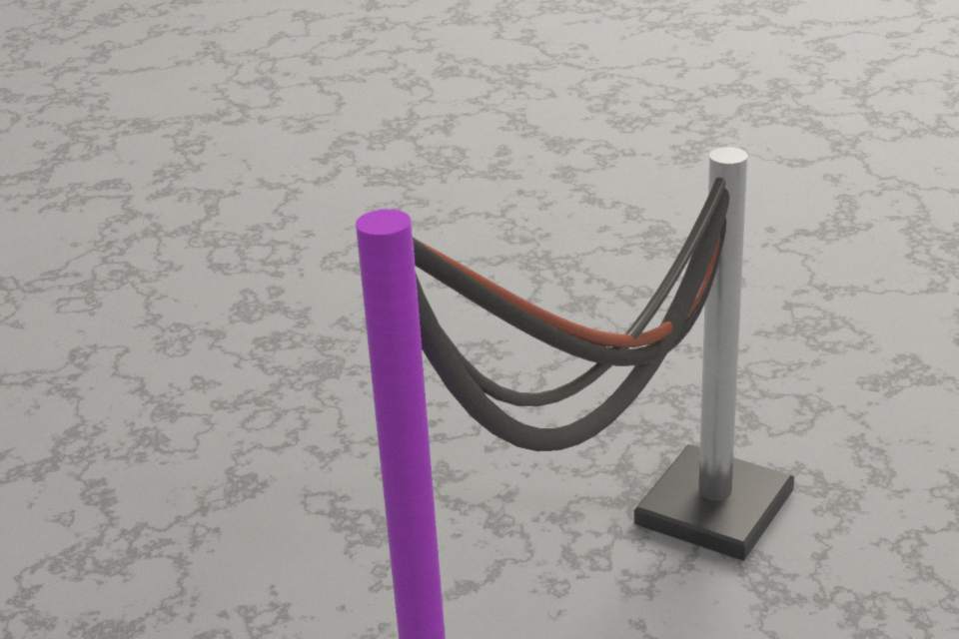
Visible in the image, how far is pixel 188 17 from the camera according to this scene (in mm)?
1803

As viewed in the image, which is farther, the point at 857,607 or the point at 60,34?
the point at 60,34

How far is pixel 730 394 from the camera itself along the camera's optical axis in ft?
2.933

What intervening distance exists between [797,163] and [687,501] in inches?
21.10

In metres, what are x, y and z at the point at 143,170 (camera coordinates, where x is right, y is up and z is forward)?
(-0.322, 0.143, 1.433)

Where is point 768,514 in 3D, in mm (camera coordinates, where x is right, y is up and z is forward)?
(179, -121, 924)

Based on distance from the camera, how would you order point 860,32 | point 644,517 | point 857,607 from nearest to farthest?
point 857,607, point 644,517, point 860,32

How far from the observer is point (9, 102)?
1598 millimetres

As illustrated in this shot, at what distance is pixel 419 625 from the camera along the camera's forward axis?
0.630 meters

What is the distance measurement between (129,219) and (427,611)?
803 millimetres

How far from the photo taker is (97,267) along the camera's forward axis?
4.164 feet

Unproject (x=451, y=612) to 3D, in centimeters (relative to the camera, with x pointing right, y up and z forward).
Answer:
(-1.7, -17.2, 87.9)

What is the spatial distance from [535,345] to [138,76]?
72.4 cm

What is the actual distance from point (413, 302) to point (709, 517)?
421mm

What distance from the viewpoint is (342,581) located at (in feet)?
2.978

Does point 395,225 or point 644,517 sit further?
point 644,517

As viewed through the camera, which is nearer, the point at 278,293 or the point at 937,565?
the point at 937,565

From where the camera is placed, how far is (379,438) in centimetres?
58.7

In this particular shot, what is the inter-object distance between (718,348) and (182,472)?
37.7 cm

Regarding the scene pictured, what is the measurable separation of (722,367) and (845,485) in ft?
0.479

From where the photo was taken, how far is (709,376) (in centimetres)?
88.9

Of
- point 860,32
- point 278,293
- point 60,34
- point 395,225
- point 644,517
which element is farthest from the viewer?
point 60,34

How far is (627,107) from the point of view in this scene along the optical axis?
4.936 feet
